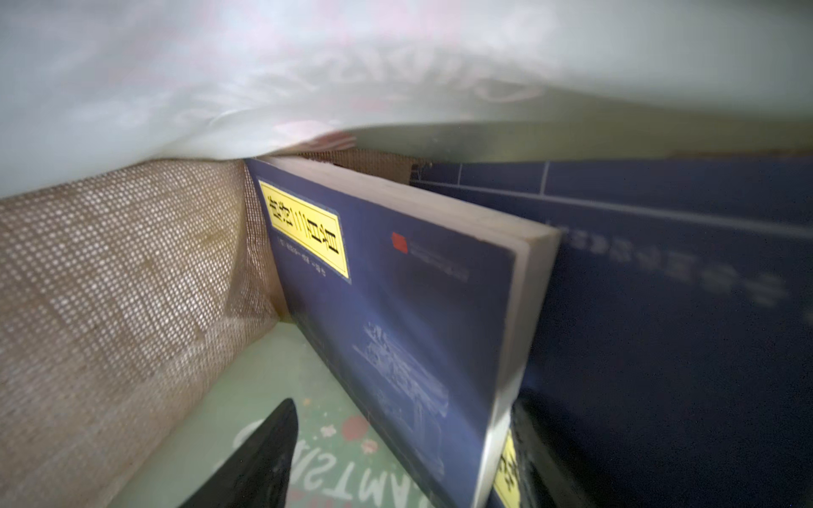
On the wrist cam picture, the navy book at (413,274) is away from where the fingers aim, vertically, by 4 centimetres up.
